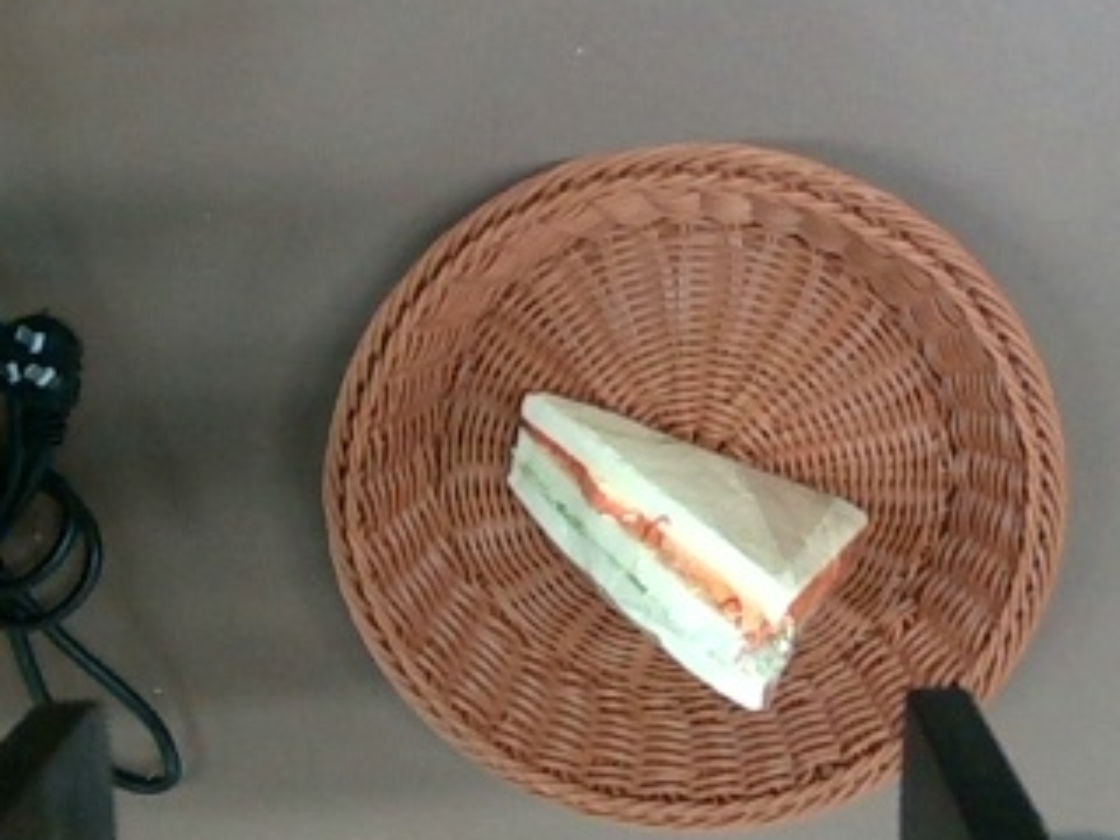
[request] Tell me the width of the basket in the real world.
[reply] approx. 29.1 centimeters
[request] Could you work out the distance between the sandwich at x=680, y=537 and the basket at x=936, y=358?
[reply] approx. 13.6 centimeters
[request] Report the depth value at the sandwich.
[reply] approx. 49.3 centimeters
